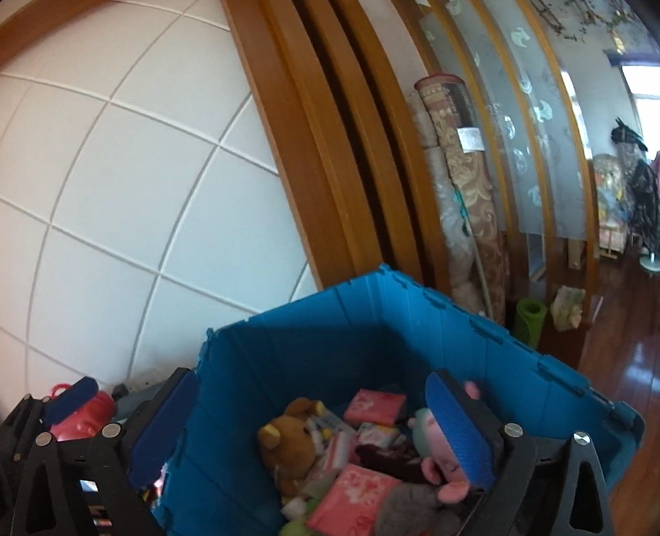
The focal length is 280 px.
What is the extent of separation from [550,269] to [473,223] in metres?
0.467

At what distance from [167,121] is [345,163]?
1.801ft

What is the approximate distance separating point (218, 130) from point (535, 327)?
4.716 ft

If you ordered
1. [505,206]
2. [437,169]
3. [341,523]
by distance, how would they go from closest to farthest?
[341,523] < [437,169] < [505,206]

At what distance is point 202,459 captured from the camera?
25.0cm

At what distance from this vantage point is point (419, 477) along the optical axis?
0.262 metres

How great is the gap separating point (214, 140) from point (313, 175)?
1.052ft

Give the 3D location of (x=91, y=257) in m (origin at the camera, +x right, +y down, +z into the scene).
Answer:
(-0.692, -0.045, 0.602)

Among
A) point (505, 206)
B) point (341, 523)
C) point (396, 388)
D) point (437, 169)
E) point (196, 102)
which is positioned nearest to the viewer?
point (341, 523)

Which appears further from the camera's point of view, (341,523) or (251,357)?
(251,357)

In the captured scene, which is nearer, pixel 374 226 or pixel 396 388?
pixel 396 388

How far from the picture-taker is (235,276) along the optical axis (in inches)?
32.00

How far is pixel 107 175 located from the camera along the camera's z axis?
1.953ft

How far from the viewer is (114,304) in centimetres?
65.0

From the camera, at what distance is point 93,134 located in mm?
546

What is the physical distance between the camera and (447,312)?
1.209 feet

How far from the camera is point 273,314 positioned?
0.567 m

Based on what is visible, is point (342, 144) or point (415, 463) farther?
point (342, 144)

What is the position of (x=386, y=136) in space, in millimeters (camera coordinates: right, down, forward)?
(179, -414, 803)

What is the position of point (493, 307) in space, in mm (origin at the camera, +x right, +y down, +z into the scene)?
(710, 158, 1065)

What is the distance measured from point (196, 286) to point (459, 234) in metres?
0.913

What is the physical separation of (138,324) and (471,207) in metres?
1.224

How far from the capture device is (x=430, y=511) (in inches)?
8.42
